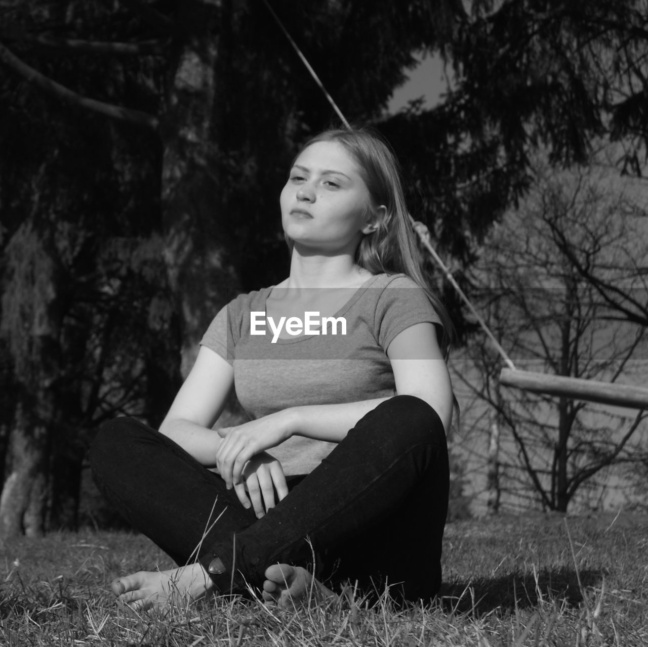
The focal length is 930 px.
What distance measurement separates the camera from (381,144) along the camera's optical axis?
2.21 metres

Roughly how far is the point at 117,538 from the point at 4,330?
4.13 m

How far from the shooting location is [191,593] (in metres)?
1.55

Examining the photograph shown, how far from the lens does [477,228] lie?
24.6 feet

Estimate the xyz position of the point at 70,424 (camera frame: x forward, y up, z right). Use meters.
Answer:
(9.47, -1.03, -2.59)

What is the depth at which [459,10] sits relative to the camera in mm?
6758

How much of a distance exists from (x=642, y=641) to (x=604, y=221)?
8.65m

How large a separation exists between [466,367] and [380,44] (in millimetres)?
4512

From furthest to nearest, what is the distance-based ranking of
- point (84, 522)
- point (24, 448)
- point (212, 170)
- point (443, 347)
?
point (84, 522) → point (24, 448) → point (212, 170) → point (443, 347)

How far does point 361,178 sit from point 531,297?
7535mm

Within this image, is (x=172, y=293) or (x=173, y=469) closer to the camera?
(x=173, y=469)

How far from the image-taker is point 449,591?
6.89 ft

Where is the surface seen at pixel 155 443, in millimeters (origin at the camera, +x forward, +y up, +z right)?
(1734, -225, -316)

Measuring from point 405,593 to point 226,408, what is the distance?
4.17 m

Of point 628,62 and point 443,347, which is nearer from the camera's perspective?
point 443,347

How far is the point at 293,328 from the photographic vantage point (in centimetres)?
206

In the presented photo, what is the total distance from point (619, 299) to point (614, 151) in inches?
78.6

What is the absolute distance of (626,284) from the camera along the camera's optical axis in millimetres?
9234

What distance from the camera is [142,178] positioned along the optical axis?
7949mm

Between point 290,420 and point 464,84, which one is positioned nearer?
point 290,420

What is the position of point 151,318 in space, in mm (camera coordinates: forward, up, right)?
(8078, 44, -1507)

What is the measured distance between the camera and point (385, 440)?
1.56 metres

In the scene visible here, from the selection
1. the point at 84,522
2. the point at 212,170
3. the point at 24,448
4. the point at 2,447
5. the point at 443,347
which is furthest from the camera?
the point at 84,522
